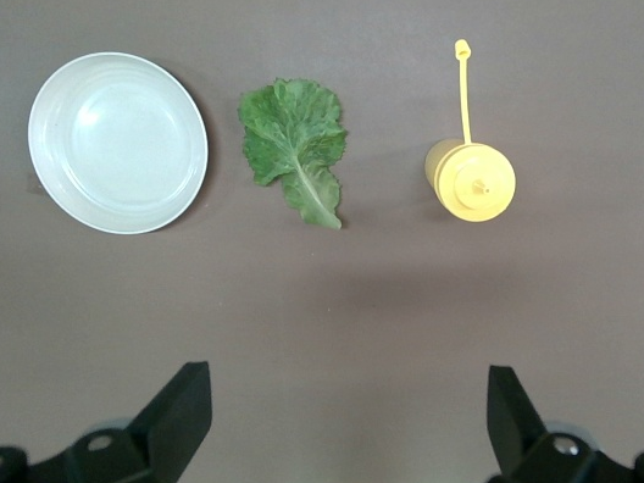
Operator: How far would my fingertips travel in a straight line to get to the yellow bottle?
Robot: 23 cm
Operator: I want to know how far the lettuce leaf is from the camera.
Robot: 52 cm
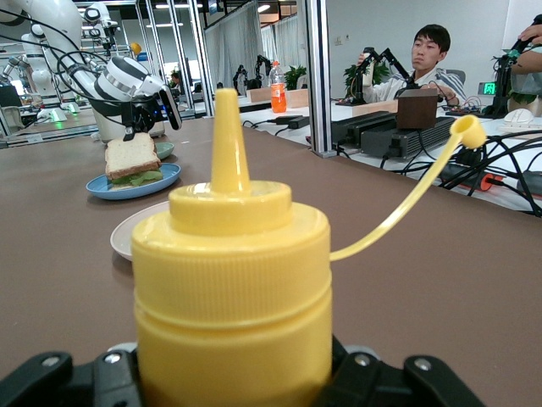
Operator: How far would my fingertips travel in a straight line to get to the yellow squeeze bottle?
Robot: 10 cm
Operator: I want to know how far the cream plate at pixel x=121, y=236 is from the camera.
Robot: 45 cm
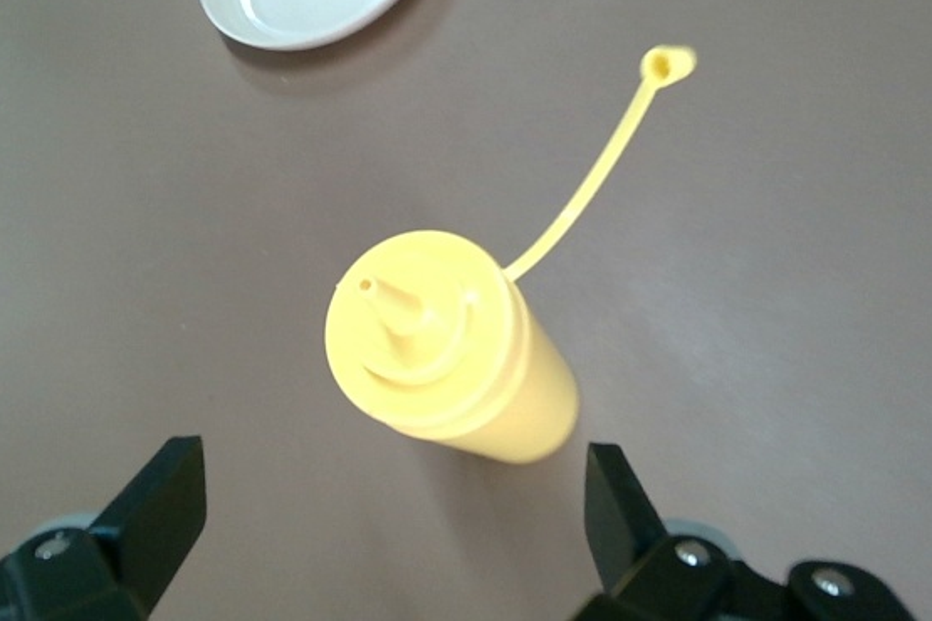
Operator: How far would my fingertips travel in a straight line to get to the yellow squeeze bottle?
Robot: 3 cm
